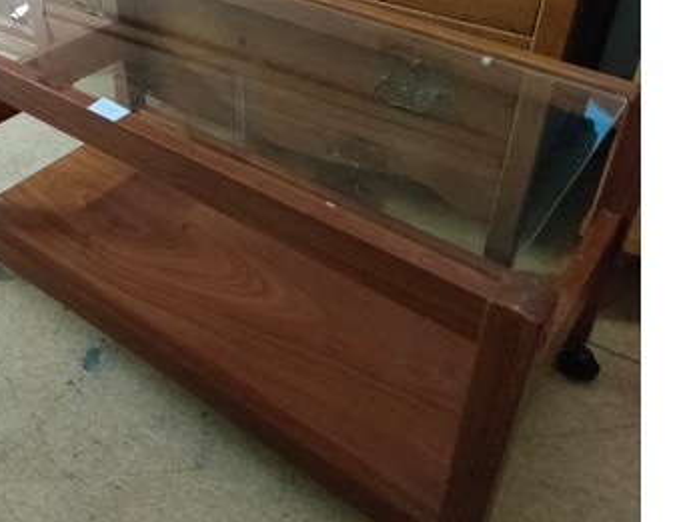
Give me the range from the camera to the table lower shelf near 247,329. Approx. 1051 mm
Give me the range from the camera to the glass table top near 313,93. Approx. 1112 mm
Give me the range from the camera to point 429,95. Approx. 1076 mm
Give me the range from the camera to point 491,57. Approx. 1043 mm
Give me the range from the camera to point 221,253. Approx. 1159 mm
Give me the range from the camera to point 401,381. Approx. 997 mm
